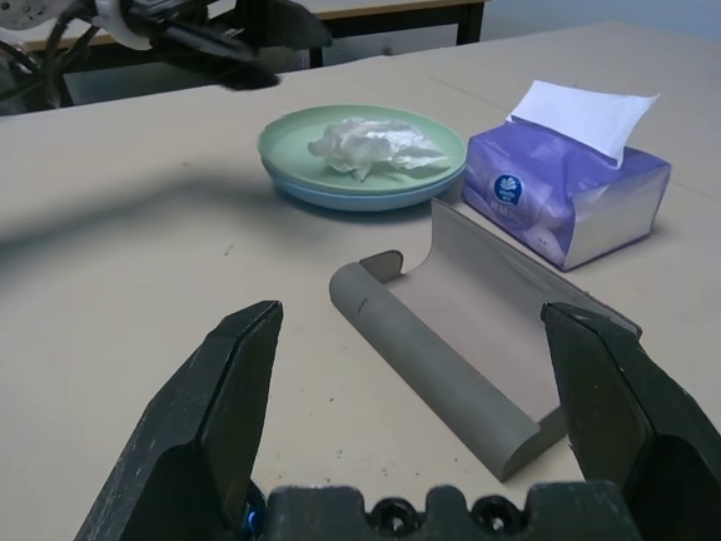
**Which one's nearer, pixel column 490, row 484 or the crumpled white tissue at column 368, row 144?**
pixel column 490, row 484

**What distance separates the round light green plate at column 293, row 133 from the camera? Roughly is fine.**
486 mm

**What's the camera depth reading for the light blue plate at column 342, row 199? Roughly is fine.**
380 mm

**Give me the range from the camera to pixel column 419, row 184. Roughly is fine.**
381 mm

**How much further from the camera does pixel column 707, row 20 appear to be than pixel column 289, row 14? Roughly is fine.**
987 mm

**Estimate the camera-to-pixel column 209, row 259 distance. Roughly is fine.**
349 mm

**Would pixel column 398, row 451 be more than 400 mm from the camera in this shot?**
no

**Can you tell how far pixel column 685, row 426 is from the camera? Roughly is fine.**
76 mm

